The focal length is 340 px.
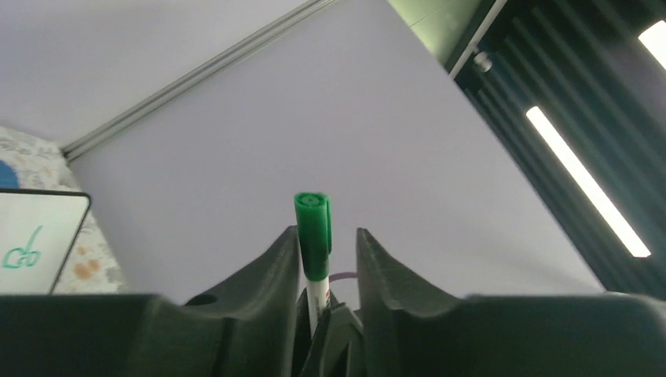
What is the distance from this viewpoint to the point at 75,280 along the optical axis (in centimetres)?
63.9

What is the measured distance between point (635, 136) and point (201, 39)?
2.680 metres

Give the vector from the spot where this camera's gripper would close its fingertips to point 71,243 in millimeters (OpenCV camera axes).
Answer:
(-375, 54, 328)

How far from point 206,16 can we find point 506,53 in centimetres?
261.8

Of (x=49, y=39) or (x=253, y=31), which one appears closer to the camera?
(x=49, y=39)

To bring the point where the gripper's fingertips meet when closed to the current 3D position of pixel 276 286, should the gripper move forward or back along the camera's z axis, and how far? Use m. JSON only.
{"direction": "back", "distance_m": 0.066}

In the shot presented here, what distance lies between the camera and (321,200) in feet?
0.395

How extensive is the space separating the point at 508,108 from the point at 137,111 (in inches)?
113.27

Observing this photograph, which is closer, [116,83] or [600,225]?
[116,83]

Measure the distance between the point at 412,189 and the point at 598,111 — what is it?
2.279 meters

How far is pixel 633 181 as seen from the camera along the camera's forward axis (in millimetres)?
2316

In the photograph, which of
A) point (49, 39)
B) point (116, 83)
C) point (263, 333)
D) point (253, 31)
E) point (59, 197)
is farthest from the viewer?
point (253, 31)

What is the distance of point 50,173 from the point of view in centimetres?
74.9

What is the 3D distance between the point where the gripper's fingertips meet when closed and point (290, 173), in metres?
0.728

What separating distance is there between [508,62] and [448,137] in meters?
2.310

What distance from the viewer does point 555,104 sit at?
2517mm

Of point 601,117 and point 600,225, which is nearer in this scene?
point 601,117

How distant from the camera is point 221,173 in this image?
2.864 feet

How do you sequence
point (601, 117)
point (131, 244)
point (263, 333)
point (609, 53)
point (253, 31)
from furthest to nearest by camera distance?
point (601, 117) > point (609, 53) > point (253, 31) > point (131, 244) > point (263, 333)

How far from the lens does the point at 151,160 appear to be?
88.5cm

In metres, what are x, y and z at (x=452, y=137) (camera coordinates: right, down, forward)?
(0.301, -0.141, 0.860)

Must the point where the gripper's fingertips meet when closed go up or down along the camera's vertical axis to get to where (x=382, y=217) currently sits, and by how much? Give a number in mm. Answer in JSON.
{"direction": "down", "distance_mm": 45}

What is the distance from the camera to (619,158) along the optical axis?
235.7 centimetres

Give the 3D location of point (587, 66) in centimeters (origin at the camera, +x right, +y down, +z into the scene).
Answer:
(170.5, -85.0, 225.3)

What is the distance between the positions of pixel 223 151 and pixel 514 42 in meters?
2.620

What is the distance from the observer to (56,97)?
728mm

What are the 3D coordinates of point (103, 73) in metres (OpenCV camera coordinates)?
(-0.515, -0.264, 0.743)
